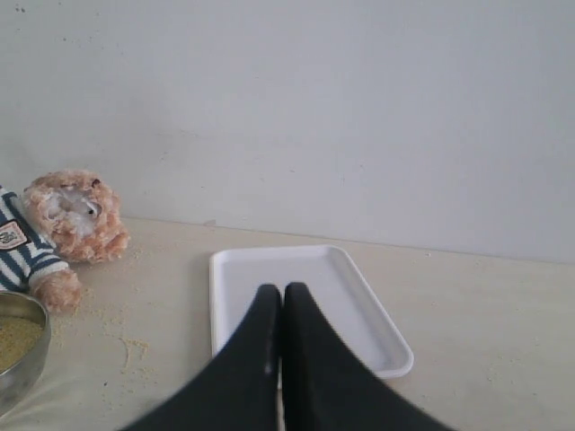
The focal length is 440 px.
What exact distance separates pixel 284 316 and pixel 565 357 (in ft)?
1.636

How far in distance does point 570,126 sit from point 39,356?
655mm

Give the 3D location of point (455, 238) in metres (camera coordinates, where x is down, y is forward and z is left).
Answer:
(0.063, 0.678, -0.260)

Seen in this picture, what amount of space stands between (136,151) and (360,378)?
2.210ft

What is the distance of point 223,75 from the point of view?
2.046ft

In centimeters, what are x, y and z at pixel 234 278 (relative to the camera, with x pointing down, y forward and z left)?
(10.7, 57.9, 6.6)

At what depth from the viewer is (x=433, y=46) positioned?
0.568 m

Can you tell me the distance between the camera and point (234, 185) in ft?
2.275

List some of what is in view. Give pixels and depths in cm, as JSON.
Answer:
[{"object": "teddy bear", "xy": [63, 225], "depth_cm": 54.4}, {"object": "tray", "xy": [338, 300], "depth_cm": 54.6}]

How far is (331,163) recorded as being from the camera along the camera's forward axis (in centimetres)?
65.6

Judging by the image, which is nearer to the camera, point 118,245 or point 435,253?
point 118,245

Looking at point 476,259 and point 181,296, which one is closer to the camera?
point 181,296

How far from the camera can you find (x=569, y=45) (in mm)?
547

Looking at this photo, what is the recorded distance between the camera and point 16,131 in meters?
0.707

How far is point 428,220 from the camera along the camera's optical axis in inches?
26.48

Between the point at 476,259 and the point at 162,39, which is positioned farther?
the point at 476,259

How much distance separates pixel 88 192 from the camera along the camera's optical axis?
57.9 cm

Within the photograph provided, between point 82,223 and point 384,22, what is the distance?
1.508 feet
